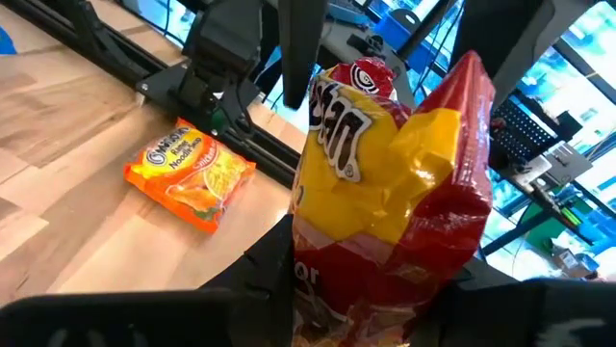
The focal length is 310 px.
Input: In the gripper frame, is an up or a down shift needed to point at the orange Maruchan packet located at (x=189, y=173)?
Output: down
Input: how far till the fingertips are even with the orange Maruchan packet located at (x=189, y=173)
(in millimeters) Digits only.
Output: 224
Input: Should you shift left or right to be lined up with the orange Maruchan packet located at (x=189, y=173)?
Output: left
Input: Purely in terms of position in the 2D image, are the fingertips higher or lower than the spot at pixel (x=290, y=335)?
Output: higher
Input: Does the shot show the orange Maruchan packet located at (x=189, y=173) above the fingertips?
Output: yes
